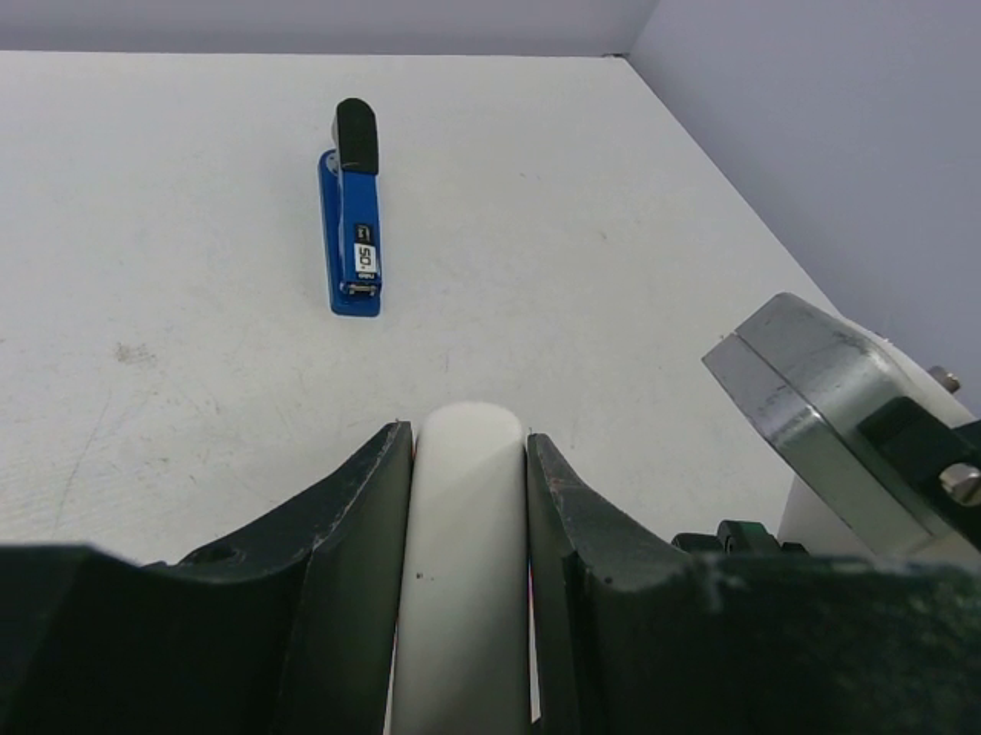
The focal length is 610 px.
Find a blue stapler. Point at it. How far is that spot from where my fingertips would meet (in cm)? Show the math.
Where the fingertips would meet: pixel (467, 443), depth ≈ 14.9 cm
Blue stapler: pixel (348, 167), depth ≈ 39.4 cm
Ahead = object depth - fingertip depth = 39.4 - 14.9 = 24.5 cm
Right of the fingertips ≈ -8.6 cm
Down from the fingertips ≈ -15.2 cm
Straight-line distance = √(ahead² + right² + down²) = √(24.5² + (-8.6)² + (-15.2)²) = 30.1 cm
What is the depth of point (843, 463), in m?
0.096
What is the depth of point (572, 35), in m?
0.697
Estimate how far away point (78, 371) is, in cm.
31.6
